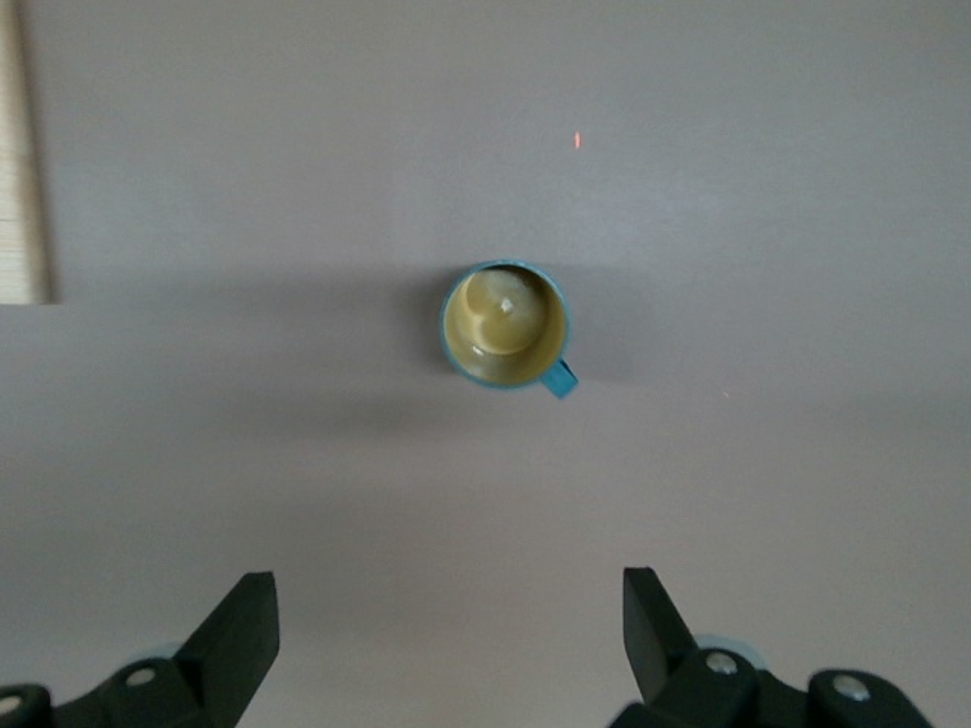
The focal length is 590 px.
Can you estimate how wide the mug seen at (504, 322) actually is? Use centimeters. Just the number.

9.5

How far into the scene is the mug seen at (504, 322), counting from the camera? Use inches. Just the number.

18.1

